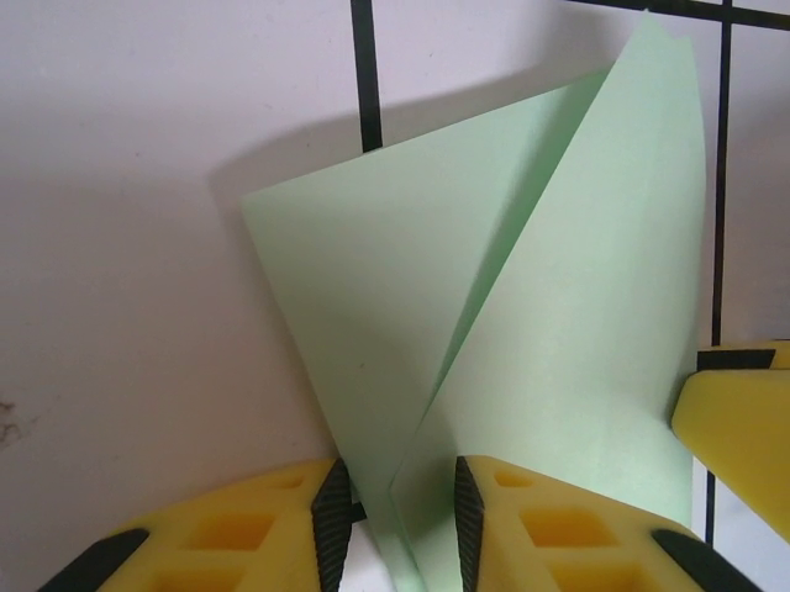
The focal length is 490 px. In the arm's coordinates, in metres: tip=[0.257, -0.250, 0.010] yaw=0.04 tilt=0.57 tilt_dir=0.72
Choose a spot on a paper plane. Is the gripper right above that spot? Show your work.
Paper plane: at (556, 321)
Spot straight below the gripper: (394, 471)
Offset right in the picture ~ 0.039 m
Offset up in the picture ~ 0.027 m
Picture right, in the arm's axes = (cos(yaw), sin(yaw)) = (cos(0.04), sin(0.04)) = (0.999, 0.040)
Picture up, in the arm's axes = (-sin(yaw), cos(yaw)) = (-0.040, 0.999)
Move = offset right * picture right + offset up * picture up = 0.039 * (0.999, 0.040) + 0.027 * (-0.040, 0.999) = (0.038, 0.029) m
New position = tip + move = (0.257, -0.250) + (0.038, 0.029) = (0.295, -0.221) m
Distance to move = sqrt(0.038**2 + 0.029**2) = 0.048 m
Lined up (within 0.02 m)? 0.048 >= 0.02, so no
